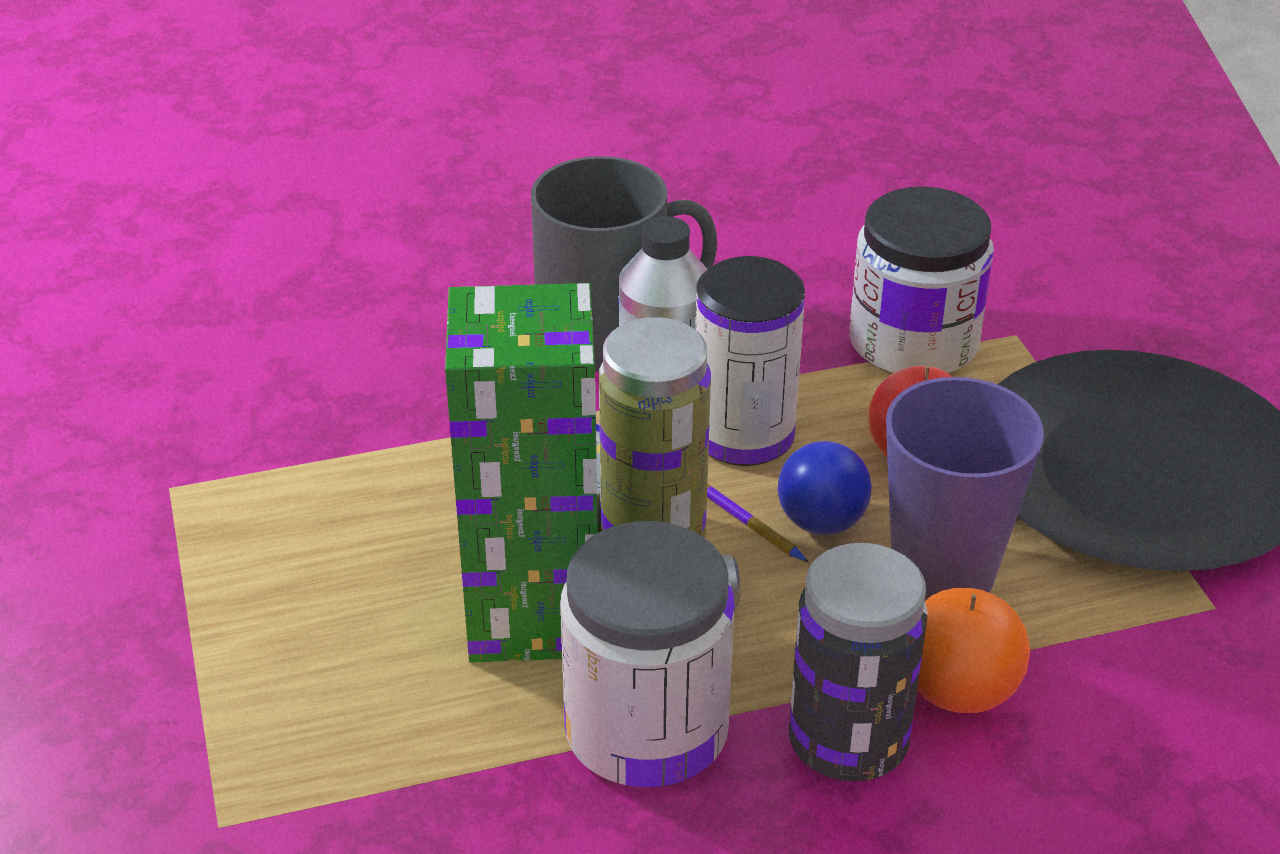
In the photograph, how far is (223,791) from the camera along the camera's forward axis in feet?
3.281

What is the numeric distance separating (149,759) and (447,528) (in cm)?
23.4

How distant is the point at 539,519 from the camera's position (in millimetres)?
1003

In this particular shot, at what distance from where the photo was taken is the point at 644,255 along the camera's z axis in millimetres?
1189

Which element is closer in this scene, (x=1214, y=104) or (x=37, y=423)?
(x=37, y=423)

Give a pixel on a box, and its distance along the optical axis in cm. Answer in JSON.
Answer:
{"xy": [520, 457], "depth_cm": 97.4}

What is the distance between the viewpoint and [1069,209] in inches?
56.30

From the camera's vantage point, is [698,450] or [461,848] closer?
[461,848]

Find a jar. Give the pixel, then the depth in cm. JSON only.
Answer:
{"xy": [857, 661], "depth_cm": 94.0}

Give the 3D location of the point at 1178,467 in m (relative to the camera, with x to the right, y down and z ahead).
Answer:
(0.341, 0.026, 1.196)

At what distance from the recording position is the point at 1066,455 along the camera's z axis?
1.205 m

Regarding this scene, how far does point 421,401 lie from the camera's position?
1252 mm

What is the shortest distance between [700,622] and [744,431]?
26.4 centimetres

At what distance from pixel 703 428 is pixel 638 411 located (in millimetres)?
47

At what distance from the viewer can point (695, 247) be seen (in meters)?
1.390

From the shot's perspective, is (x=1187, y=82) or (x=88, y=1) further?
(x=88, y=1)

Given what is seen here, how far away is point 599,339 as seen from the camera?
1.259 metres

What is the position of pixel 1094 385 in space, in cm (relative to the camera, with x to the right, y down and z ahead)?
(30.1, -2.7, 125.0)

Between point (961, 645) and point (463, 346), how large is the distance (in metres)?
0.308
